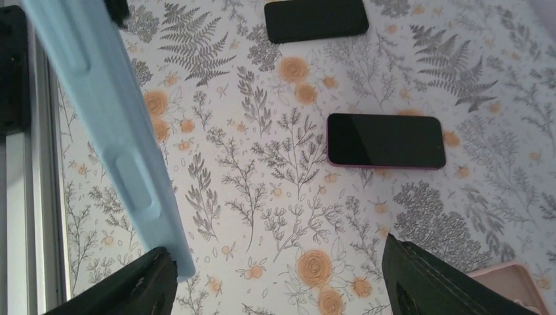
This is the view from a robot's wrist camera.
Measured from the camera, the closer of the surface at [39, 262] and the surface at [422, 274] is the surface at [422, 274].
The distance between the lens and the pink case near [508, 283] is 31.2 cm.
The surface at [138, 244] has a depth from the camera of 32.2 cm.
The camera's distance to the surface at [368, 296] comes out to 30.9 cm.
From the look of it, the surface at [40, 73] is 38.1 cm from the camera.
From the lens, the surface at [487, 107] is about 37.8 cm away.
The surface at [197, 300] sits 30.6 cm from the camera.
